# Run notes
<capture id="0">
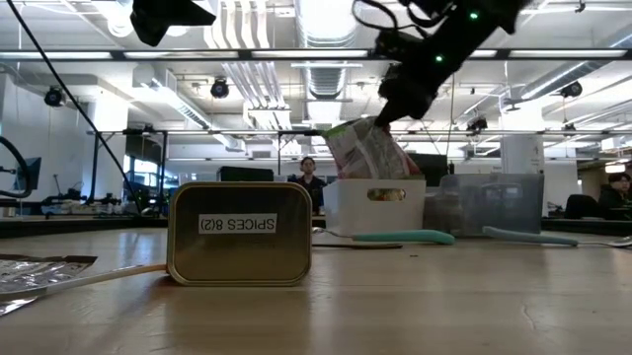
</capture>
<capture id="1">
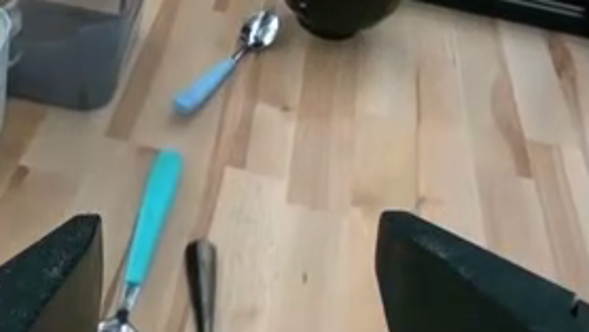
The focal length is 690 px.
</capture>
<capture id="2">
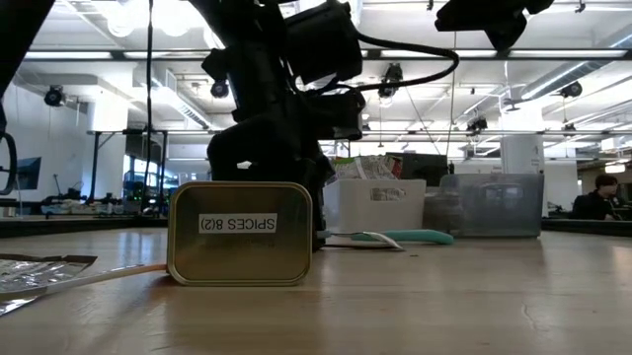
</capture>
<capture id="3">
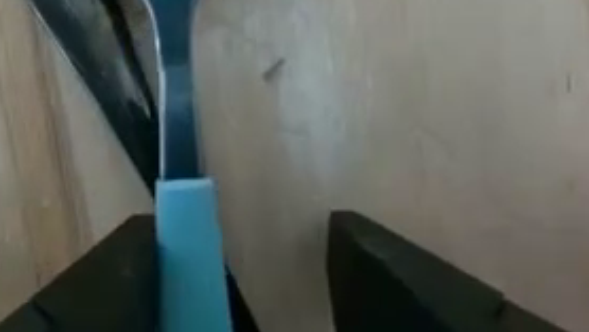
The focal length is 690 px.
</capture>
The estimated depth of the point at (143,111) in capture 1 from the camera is 49 cm.
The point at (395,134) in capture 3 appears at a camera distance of 11 cm.
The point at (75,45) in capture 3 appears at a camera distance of 10 cm.
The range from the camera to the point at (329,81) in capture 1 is 56 cm.
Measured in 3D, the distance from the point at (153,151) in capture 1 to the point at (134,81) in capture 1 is 7 cm.
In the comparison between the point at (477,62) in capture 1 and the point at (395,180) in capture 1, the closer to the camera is the point at (395,180) in capture 1.
